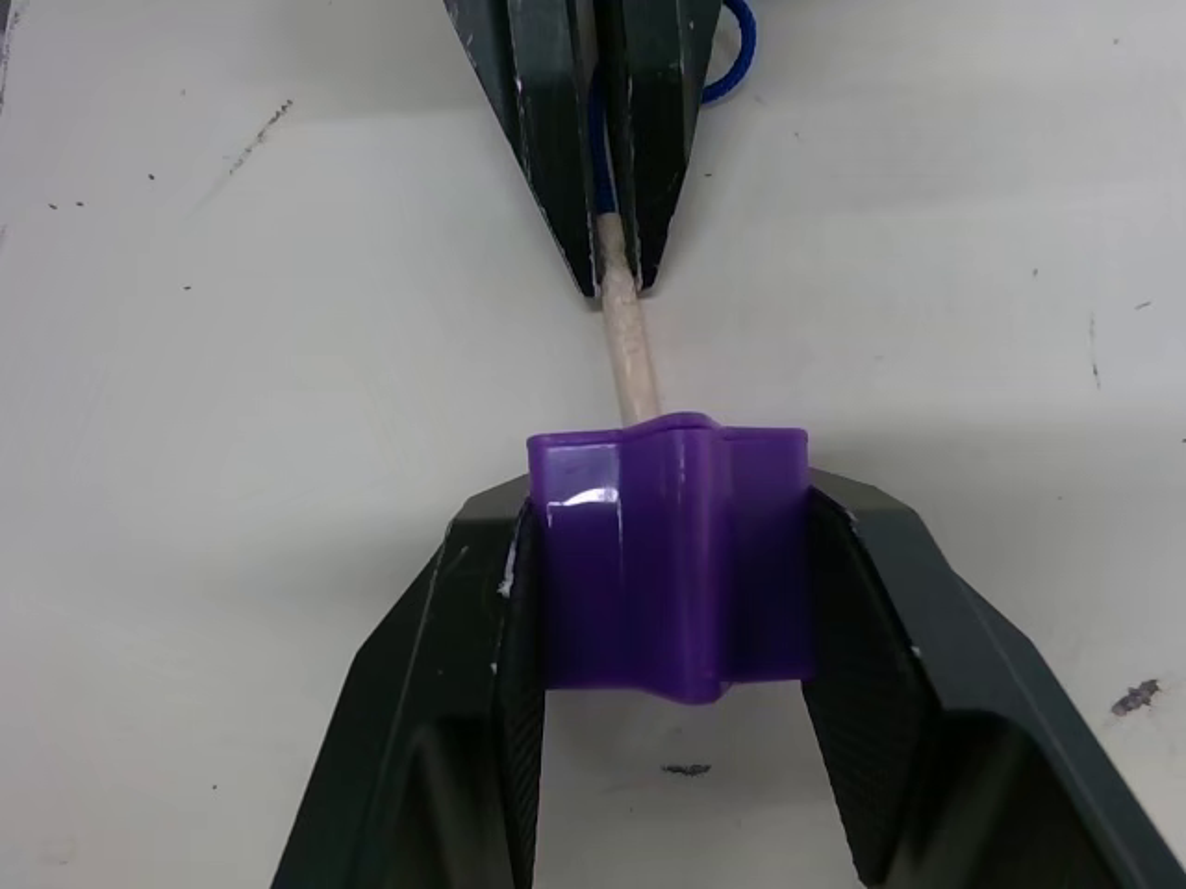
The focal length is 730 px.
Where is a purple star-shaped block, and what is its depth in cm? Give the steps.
Pixel: (668, 558)
Edge pixels: (665, 416), (686, 702)
Size in the image = √((686 − 665)² + (702 − 416)²) = 287 px
Physical size ≈ 3.0 cm
Depth = focal length × physical size / size in the image = 730 × 3.0 / 287 = 7.6 cm
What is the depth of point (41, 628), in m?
0.10
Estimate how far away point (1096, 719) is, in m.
0.09
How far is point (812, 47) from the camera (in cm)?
11.5
